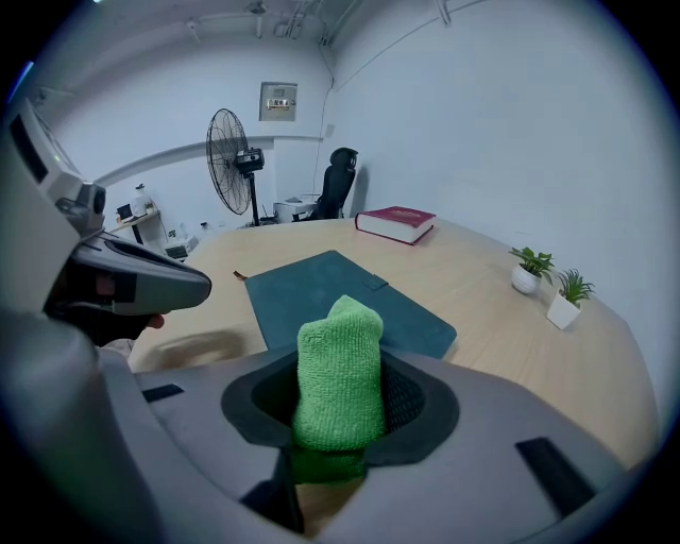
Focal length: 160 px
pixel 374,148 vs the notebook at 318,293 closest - the notebook at 318,293
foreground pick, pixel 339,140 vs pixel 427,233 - pixel 427,233
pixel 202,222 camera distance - 1.82 meters
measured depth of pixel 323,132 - 1.78 meters
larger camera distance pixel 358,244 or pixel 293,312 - pixel 358,244
